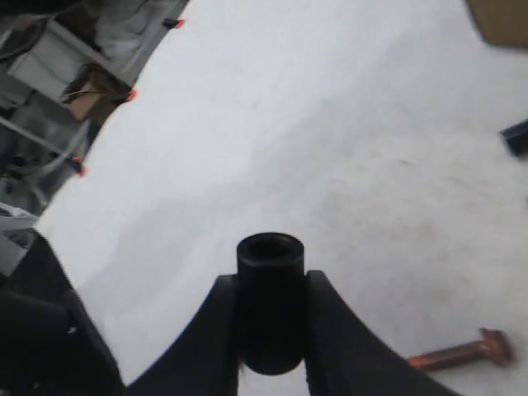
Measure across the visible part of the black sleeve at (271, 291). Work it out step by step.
Actual size ≈ 3.7 cm
Edge pixels: (270, 232), (274, 374)
Size in the image = sqrt((274 - 270)^2 + (374 - 232)^2) = 142 px
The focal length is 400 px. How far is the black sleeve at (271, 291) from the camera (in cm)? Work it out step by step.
Depth = focal length * actual size / size in the image = 400 * 3.7 / 142 = 10.4 cm
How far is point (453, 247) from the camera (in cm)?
27.9
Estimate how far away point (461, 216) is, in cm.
28.6
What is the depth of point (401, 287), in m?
0.285
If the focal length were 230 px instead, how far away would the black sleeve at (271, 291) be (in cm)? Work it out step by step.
Depth = focal length * actual size / size in the image = 230 * 3.7 / 142 = 6.0 cm
